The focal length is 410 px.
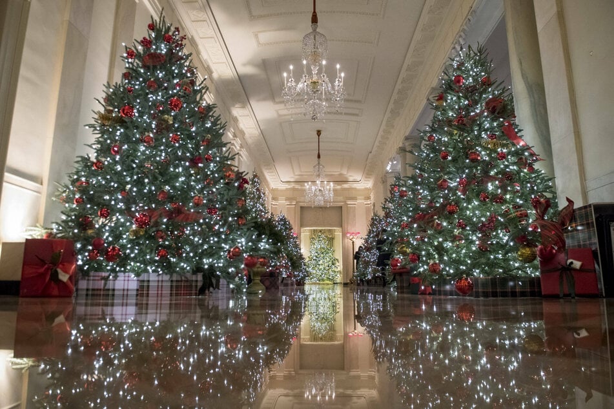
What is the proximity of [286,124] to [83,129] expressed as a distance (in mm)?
8173

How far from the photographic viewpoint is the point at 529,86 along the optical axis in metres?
4.78

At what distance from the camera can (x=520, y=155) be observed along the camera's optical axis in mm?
4262

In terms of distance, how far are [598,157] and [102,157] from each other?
461 cm

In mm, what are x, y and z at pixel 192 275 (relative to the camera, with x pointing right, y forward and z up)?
(-1107, 4000, -691)

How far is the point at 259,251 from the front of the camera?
4.59 metres

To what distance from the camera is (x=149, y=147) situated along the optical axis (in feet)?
13.1

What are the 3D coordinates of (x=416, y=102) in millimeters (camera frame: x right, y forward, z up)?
(2682, 10094, 2500)

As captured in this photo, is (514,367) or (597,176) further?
(597,176)

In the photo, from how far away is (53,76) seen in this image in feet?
15.0

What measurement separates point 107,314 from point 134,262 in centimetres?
209

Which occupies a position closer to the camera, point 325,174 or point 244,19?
point 244,19

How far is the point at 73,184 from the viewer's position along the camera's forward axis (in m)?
3.88

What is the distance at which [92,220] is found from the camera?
377 cm

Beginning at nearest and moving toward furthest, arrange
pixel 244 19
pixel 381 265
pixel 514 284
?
pixel 514 284 < pixel 244 19 < pixel 381 265

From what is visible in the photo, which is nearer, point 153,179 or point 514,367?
point 514,367

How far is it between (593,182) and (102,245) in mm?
4480

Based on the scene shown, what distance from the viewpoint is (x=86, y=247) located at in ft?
12.2

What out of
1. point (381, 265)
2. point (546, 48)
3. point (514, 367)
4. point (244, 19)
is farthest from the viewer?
point (381, 265)

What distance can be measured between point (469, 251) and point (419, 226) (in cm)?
83

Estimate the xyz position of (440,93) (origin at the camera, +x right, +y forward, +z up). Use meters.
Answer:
(1.68, 5.19, 1.39)

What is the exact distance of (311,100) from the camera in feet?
23.6

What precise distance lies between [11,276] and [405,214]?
15.2 feet
